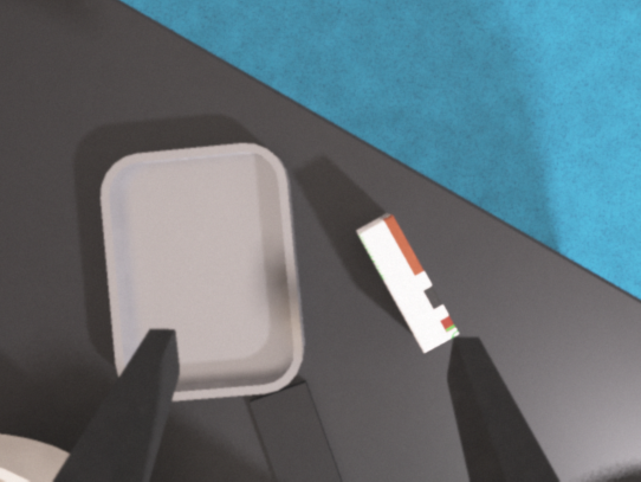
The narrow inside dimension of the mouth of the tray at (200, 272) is 8.2 centimetres.
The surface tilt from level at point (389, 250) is 0°.
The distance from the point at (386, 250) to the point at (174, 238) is 10.6 centimetres.
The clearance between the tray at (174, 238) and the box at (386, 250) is 3.1 centimetres.
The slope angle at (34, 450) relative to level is 77°.
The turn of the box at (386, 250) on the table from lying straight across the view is 61°.
